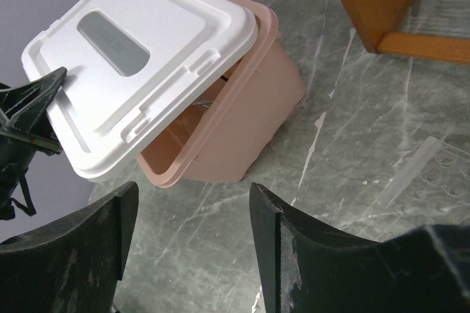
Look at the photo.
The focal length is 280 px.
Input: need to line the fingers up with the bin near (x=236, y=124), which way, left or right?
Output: right
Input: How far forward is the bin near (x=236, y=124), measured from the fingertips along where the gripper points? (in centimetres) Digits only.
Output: 14.3
